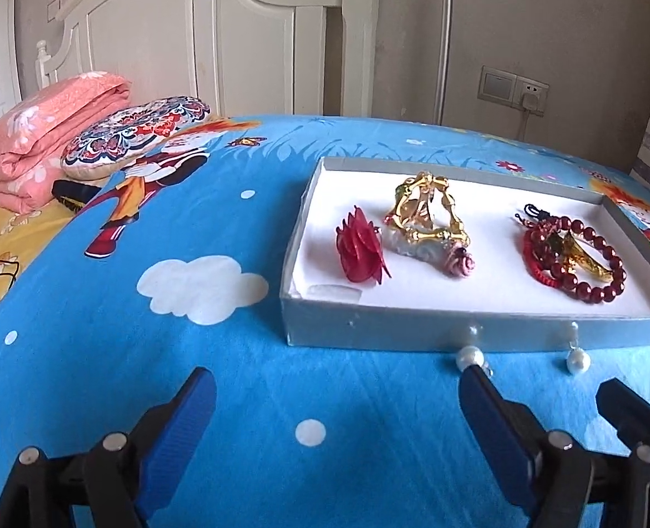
depth of the point at 459,93: 0.730 meters
estimated 3D distance, the point at 235,240 to the point at 599,211: 0.349 meters
relative depth the point at 523,90 wrt the point at 599,211: 0.394 meters
the point at 235,240 depth: 0.240 meters
sensor-to-point at 293,91 distance: 0.825 meters
the point at 194,327 vs the point at 220,15 nearer: the point at 194,327
dist the point at 194,327 to the point at 523,90: 0.872 meters
